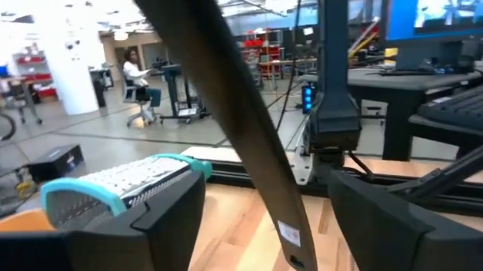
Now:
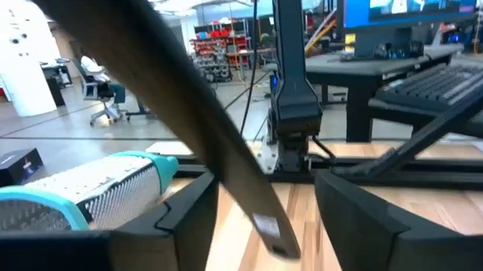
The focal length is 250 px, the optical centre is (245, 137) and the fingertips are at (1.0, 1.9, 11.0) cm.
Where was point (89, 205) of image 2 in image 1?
[133, 200]
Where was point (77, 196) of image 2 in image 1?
[123, 191]
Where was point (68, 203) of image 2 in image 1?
[115, 197]
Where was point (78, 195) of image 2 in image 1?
[123, 191]
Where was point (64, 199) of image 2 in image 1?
[111, 193]
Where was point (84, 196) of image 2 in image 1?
[128, 192]
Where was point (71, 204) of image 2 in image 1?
[117, 198]
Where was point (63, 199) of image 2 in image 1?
[111, 193]
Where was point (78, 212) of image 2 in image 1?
[122, 206]
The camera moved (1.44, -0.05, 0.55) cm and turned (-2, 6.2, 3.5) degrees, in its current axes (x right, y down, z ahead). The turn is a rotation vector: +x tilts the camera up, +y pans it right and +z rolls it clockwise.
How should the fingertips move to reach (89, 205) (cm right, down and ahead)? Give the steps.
Same point in image 1: (133, 200)
Lens distortion: small
Corrected for the turn = (133, 200) rotated by (2, -6.2, -3.5) degrees = (104, 202)
Parallax in x = 104 - 89 = 15 px
Pixels from centre = 104 - 245 = -141 px
Depth = (focal length * move right - pixels from centre * move ahead) / parallax = (250 * 1.44 - (-141) * 0.55) / 15 = (360 - (-77.55)) / 15 = 437.55 / 15 = 29.2 cm
Right of the camera ~ -18.4 cm
Down from the camera ~ 8.1 cm
Offset = (right, down, depth) - fingertips = (-18.4, 8.1, 29.2) - (1.0, 1.9, 11.0) = (-19.4, 6.2, 18.2) cm
If I closed now, would that point be between the fingertips? no
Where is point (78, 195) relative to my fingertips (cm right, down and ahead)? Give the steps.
Same point in image 1: (123, 191)
Lens distortion: small, but the point shifts too little to triangulate reliably
Estimated depth ~ 28.1 cm
Right of the camera ~ -19.0 cm
Down from the camera ~ 6.6 cm
Offset = (right, down, depth) - fingertips = (-19.0, 6.6, 28.1) - (1.0, 1.9, 11.0) = (-20.0, 4.7, 17.1) cm
If I closed now, would that point be between the fingertips? no
